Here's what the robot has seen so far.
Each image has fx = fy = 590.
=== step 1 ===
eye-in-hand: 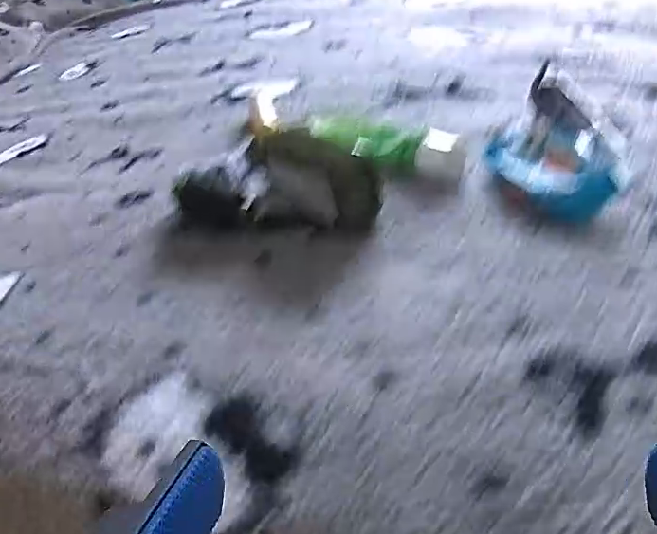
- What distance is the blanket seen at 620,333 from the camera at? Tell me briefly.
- 23.2 centimeters.
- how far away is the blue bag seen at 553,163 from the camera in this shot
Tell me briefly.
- Depth: 32.1 centimeters.
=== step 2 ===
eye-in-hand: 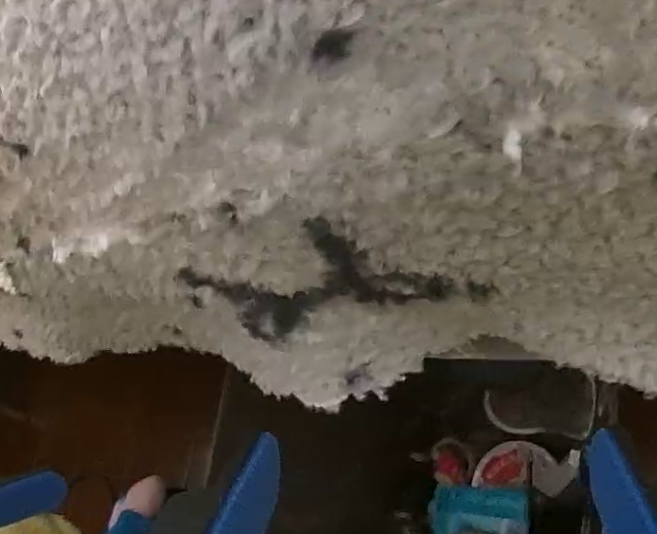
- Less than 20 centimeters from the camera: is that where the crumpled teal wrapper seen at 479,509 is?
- No.
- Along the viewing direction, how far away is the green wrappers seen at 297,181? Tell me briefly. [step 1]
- About 34.4 centimeters.
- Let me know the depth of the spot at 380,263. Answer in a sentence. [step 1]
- The spot at 380,263 sits about 31.0 centimeters away.
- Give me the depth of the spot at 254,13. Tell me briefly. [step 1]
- About 89.5 centimeters from the camera.
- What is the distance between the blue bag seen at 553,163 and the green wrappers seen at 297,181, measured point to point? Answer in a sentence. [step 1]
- I get 15.1 centimeters.
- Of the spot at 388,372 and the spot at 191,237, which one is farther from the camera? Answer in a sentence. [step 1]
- The spot at 191,237 lies farther out.
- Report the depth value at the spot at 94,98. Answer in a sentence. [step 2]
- Its depth is about 11.9 centimeters.
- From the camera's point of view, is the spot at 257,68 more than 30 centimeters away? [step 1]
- Yes.
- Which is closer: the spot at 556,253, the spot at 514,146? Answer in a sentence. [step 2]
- The spot at 514,146 is nearer.
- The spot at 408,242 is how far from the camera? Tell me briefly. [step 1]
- 32.2 centimeters, roughly.
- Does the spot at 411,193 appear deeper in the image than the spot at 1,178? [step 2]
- No.
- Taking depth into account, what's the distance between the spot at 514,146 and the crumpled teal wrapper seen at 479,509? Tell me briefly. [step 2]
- Straight line: 35.6 centimeters.
